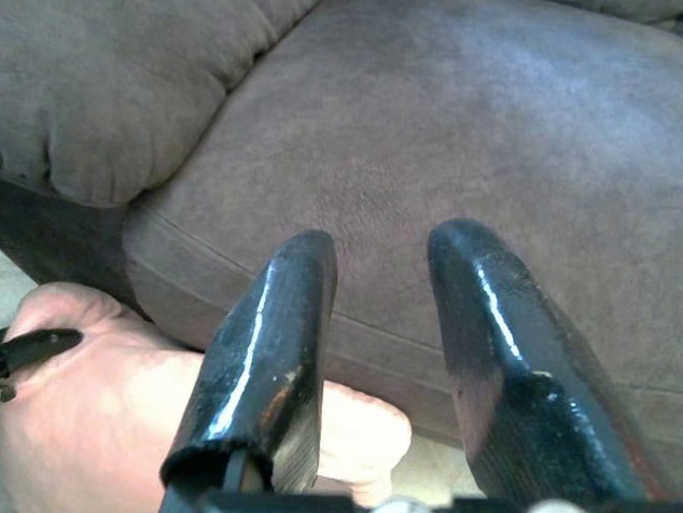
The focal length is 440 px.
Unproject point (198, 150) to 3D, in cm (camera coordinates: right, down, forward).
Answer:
(-10.9, -8.2, 32.7)

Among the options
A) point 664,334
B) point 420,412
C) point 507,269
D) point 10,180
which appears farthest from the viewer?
point 420,412

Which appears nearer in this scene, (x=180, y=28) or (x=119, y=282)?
(x=180, y=28)

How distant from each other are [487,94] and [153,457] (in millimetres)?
414

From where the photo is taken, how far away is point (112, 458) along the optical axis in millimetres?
363

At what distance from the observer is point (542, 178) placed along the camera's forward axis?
31.9cm

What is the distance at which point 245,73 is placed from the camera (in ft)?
1.221

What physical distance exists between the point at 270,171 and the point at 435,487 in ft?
1.695

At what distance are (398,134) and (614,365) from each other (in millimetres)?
225

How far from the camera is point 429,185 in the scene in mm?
314

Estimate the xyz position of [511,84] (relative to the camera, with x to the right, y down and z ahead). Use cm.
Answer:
(14.8, -15.1, 37.3)

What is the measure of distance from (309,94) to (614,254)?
26.1 centimetres

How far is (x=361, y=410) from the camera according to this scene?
35.4 cm

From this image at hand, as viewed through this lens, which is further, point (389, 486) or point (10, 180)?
point (389, 486)

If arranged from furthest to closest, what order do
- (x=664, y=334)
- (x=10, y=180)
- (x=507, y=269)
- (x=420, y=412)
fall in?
1. (x=420, y=412)
2. (x=664, y=334)
3. (x=10, y=180)
4. (x=507, y=269)

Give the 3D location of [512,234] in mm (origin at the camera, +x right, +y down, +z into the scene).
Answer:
(119, -16, 302)

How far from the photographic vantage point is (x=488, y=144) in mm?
331

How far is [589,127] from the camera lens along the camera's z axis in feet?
1.149

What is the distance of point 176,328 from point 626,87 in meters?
0.460

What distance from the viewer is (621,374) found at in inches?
11.57

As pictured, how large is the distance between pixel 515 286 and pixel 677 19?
2.347ft

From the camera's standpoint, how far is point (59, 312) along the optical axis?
1.305 feet
